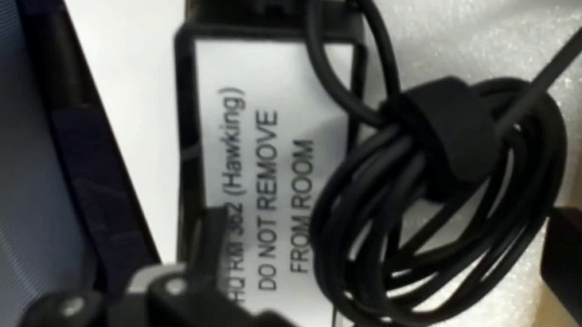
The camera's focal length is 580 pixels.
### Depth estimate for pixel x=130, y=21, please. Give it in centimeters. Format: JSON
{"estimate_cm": 21}

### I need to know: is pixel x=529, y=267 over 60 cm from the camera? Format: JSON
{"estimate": false}

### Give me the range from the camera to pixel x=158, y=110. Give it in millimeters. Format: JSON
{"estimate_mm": 223}

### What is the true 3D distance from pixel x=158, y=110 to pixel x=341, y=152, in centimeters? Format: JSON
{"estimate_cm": 10}

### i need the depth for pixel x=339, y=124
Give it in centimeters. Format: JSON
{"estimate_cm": 14}

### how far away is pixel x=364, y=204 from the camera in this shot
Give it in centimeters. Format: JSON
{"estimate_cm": 14}

